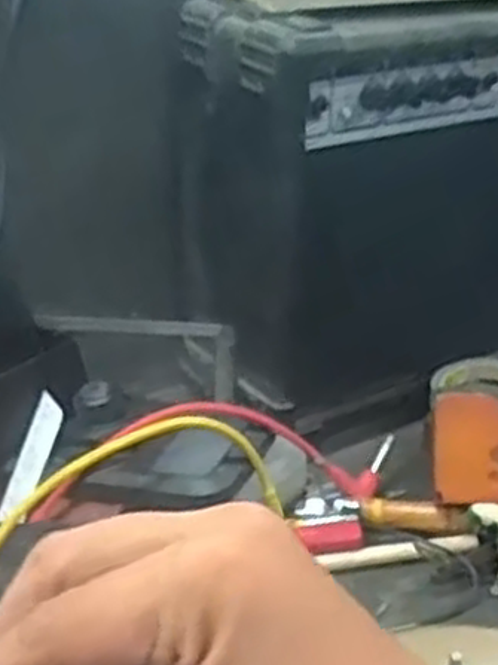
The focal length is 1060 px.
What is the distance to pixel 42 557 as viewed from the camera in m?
0.29

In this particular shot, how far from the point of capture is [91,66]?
0.64m

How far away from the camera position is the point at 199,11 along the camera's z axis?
626mm

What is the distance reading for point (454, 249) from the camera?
72.7 centimetres

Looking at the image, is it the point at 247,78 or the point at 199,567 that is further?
the point at 247,78

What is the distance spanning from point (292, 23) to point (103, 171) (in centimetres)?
15.7

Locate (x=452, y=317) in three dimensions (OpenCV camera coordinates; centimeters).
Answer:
(14.3, -1.0, 73.8)

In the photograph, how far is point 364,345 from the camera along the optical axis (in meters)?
0.70

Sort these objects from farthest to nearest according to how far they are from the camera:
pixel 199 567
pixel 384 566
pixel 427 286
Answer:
pixel 427 286 → pixel 384 566 → pixel 199 567

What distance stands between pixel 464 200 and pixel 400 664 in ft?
1.58

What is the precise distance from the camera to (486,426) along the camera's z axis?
59.9cm

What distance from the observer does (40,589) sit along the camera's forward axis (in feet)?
0.94

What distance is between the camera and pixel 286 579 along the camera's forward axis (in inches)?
10.87

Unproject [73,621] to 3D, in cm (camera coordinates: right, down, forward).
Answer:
(-4.5, 7.4, 26.7)

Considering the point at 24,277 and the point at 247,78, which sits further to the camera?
the point at 24,277

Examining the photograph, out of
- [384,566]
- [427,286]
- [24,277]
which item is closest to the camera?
[384,566]

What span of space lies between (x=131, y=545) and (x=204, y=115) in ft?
1.31

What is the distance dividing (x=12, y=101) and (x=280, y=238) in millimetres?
171

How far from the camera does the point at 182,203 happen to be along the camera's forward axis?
2.251 ft

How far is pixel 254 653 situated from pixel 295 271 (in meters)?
0.39

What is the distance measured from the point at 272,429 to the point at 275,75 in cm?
19.6

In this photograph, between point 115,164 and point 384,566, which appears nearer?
point 384,566

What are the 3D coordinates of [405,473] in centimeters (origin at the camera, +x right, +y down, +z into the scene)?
(10.1, 9.1, 67.4)
